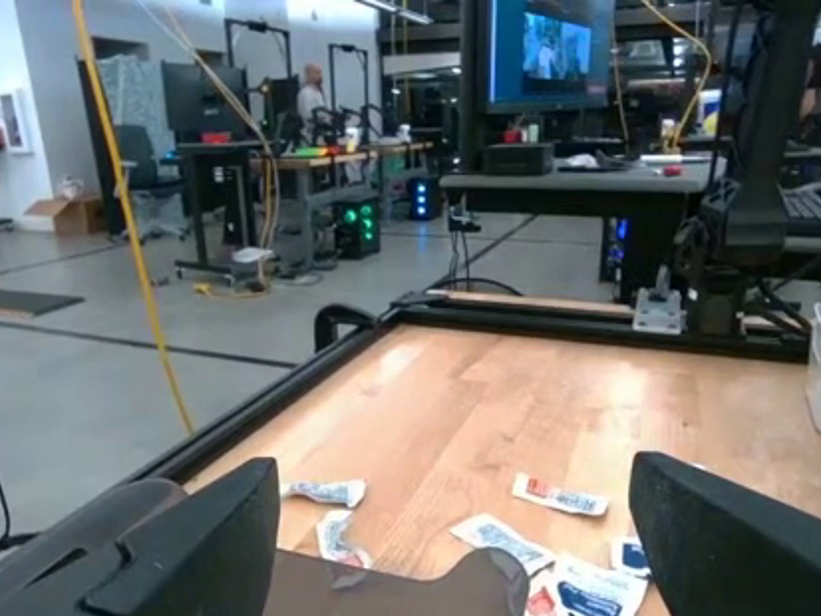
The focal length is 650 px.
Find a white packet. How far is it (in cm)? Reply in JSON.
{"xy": [486, 533], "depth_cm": 39.7}
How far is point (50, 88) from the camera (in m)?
5.267
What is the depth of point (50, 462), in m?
2.216
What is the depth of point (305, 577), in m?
0.360
